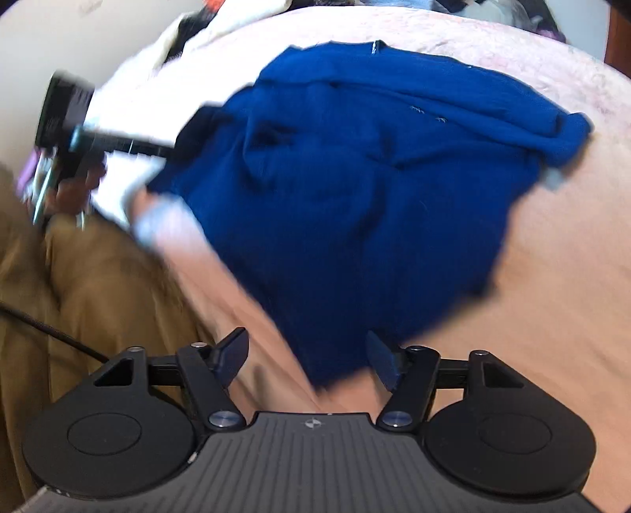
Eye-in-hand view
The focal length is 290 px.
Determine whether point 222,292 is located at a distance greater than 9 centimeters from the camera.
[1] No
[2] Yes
[2]
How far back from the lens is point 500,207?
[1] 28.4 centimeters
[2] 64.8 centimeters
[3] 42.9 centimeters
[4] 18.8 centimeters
[4]
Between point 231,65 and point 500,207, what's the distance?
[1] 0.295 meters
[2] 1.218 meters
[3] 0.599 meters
[3]
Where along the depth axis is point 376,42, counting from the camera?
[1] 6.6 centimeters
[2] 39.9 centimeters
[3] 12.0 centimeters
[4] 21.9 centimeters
[2]
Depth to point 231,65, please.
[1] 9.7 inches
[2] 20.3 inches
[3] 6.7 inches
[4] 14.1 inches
[2]
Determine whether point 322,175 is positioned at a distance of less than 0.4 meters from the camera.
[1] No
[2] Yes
[2]
